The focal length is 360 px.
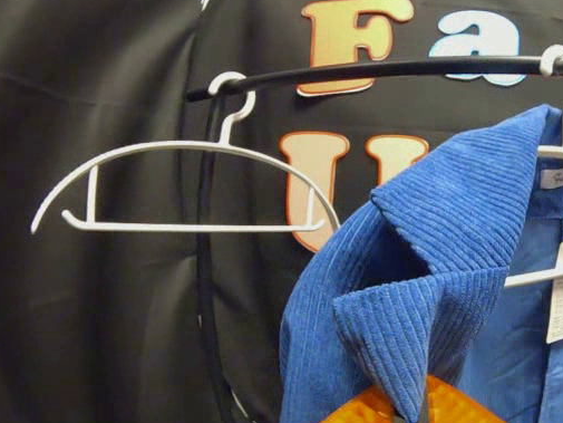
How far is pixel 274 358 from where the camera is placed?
943 millimetres

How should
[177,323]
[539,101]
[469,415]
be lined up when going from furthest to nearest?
[177,323]
[539,101]
[469,415]

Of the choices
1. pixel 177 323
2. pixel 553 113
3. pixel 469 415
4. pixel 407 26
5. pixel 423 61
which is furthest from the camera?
pixel 177 323

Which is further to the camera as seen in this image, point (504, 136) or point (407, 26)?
point (407, 26)

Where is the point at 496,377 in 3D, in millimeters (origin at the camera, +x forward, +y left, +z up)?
(209, -150, -150)

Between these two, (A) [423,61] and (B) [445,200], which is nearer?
(B) [445,200]

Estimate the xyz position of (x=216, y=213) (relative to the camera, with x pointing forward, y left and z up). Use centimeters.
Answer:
(90.1, 16.7, -0.7)

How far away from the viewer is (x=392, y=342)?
10.9cm

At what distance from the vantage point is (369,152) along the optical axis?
0.741 metres

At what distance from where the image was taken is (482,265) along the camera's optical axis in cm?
11.6

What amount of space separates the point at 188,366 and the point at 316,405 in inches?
33.36

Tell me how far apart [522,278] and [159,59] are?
0.926 meters

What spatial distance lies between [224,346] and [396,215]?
90.1 centimetres

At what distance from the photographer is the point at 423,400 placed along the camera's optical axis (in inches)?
3.98

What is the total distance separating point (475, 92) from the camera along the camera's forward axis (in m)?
0.662

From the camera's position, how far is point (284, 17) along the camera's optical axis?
831 millimetres

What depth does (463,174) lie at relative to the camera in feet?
0.479

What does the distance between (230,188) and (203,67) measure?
38.6 cm

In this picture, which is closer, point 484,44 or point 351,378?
point 351,378

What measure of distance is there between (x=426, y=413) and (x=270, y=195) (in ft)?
2.528

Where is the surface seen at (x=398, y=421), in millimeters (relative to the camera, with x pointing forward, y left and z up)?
(94, -30, -78)

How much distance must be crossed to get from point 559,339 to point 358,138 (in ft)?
2.060

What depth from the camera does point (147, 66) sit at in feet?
2.532
